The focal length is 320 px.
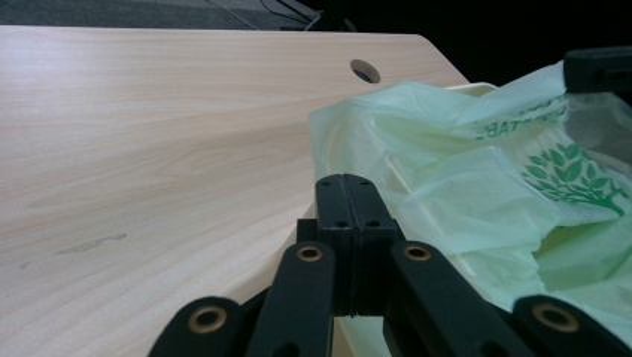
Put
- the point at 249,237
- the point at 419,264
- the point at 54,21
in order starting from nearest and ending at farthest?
the point at 419,264, the point at 249,237, the point at 54,21

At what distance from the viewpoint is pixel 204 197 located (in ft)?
0.804

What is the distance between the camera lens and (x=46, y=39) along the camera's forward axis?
0.265m

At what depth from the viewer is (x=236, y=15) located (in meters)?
1.555

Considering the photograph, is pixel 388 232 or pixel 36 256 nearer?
pixel 388 232

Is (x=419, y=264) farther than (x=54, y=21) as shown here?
No

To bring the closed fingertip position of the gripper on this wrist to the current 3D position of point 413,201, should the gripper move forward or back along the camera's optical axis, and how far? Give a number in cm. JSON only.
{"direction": "forward", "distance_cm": 3.9}

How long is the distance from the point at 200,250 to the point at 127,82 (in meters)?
0.164

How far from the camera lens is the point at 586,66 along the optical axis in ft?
0.655

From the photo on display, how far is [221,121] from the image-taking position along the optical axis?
29.3 cm

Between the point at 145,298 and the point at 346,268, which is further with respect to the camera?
the point at 145,298

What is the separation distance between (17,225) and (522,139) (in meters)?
0.312

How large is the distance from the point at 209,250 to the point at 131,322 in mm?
61

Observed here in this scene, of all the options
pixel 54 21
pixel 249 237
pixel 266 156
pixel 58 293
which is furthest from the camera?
pixel 54 21

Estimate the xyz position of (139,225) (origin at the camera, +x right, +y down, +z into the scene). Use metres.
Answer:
(-0.117, 0.031, 0.213)

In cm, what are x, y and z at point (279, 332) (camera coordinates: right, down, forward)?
(-0.6, 2.4, 5.1)

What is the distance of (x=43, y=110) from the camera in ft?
0.754

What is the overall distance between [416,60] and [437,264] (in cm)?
55.2

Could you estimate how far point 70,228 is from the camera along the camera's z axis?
19.6 centimetres

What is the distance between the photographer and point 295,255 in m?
0.072

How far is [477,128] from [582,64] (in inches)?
3.20

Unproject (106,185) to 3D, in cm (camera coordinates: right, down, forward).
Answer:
(-14.3, 0.4, 21.9)

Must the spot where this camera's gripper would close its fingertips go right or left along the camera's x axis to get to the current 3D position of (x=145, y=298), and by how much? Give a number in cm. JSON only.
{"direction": "left", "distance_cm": 11.1}

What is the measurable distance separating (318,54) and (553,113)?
0.295 meters

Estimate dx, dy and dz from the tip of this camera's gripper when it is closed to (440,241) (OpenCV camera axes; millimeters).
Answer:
(45, 20, 28)

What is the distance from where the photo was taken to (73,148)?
0.733 ft

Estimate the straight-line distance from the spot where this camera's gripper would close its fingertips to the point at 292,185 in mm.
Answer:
175
